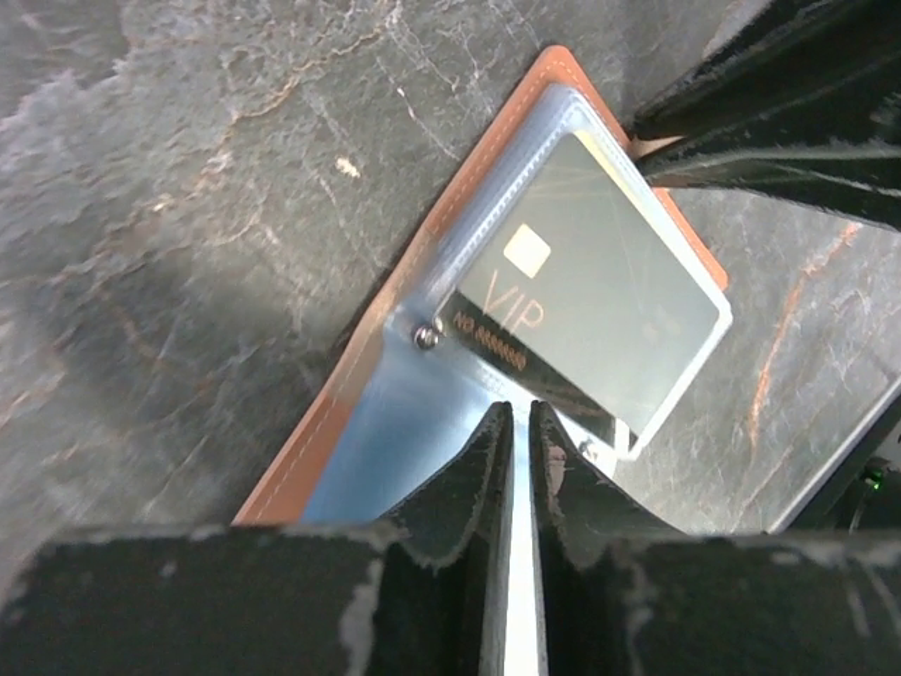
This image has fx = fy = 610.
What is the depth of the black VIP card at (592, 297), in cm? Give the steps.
True span ≈ 5.3 cm
Edges: (528, 388), (646, 222)
Apparent span = √((646 − 528)² + (388 − 222)²) = 204 px
Depth = focal length × true span / apparent span = 610 × 5.3 / 204 = 15.8 cm
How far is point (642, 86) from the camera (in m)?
0.175
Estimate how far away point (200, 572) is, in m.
0.032
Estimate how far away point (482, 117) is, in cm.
14.5
